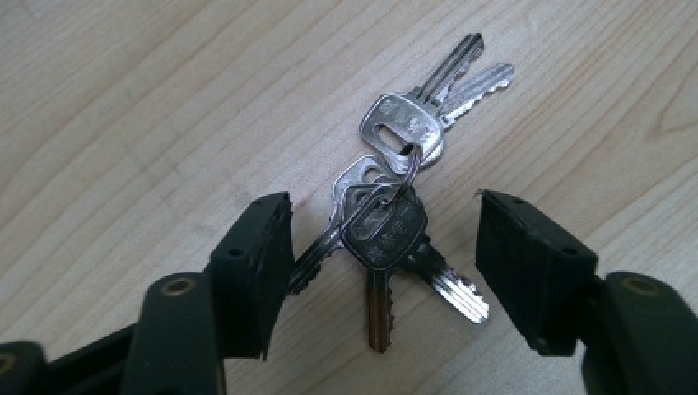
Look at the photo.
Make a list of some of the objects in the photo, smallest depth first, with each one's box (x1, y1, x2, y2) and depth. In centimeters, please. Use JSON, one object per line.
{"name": "metal key", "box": [341, 184, 489, 352], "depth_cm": 10.9}
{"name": "metal key", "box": [288, 155, 400, 295], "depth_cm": 11.2}
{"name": "metal key ring", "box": [384, 143, 423, 204], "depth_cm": 11.4}
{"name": "metal key", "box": [359, 35, 514, 174], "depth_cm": 11.5}

